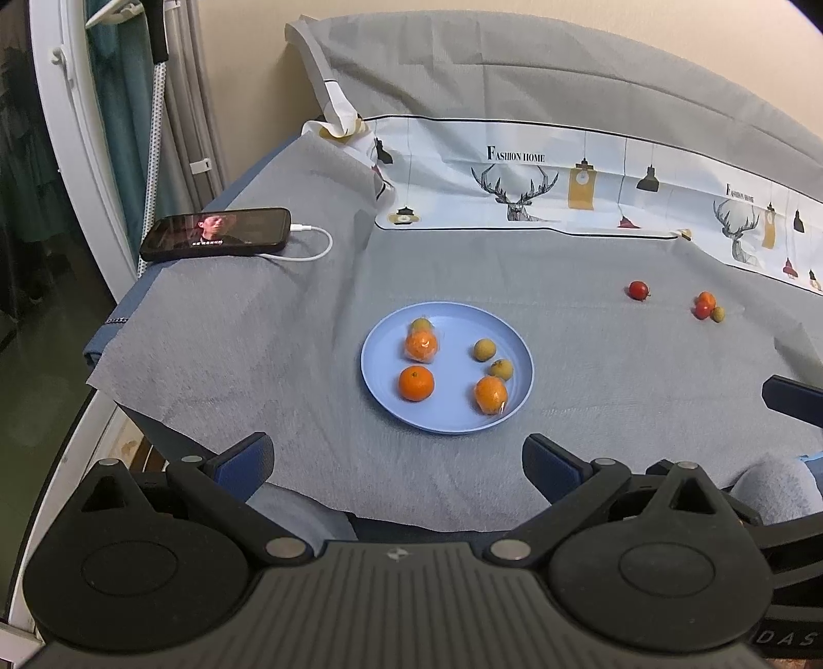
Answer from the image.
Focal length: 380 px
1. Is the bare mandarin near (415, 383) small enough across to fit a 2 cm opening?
no
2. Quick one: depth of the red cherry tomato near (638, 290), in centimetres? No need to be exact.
55 cm
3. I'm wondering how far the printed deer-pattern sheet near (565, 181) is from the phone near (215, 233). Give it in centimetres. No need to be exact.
70 cm
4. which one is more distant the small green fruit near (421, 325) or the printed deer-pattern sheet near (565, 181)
the printed deer-pattern sheet
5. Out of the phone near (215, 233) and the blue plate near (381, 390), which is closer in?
the phone
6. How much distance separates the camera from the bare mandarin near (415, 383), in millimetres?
405 mm
